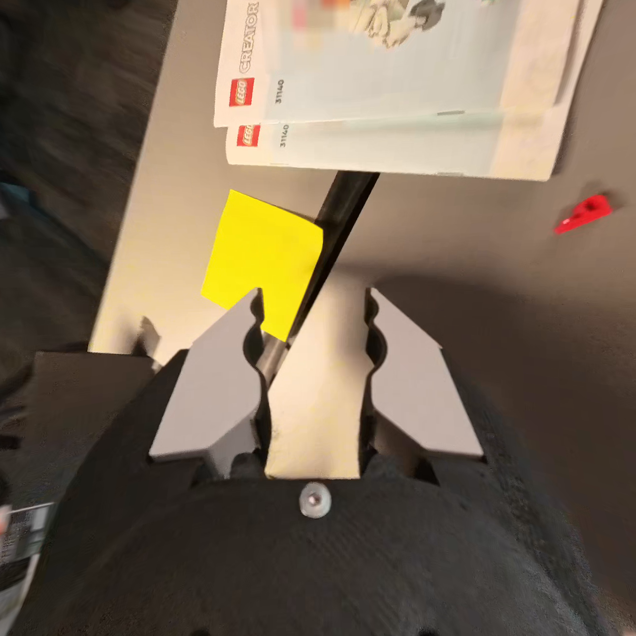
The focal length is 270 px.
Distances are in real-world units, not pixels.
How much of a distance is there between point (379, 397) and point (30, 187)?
2330mm

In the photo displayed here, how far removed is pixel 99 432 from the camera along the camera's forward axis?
0.221 meters

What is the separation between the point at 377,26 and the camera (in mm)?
131

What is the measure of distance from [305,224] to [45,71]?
2189mm

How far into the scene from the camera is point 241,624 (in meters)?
0.037

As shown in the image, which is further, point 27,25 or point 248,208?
point 27,25

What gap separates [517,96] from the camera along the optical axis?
0.375 ft

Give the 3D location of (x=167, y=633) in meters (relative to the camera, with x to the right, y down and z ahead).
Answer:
(-0.021, 0.043, 0.036)

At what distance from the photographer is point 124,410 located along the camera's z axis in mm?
71

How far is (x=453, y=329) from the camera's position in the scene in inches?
5.63

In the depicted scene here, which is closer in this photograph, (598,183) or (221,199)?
(598,183)

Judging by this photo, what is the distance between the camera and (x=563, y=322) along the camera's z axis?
12.6 cm

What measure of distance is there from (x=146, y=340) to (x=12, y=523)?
0.596ft

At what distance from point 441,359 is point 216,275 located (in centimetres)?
16.1

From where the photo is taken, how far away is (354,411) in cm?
16.9

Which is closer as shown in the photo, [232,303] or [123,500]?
[123,500]

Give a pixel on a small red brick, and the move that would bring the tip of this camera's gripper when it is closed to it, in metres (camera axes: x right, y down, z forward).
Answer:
[585, 213], offset (0.113, -0.029, -0.039)

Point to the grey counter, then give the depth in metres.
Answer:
(482, 309), 0.137 metres

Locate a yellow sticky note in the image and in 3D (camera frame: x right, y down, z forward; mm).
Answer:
(261,254), at (-37, -42, 177)

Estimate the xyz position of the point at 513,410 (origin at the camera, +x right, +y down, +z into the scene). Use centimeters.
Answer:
(10.1, 4.8, 13.8)
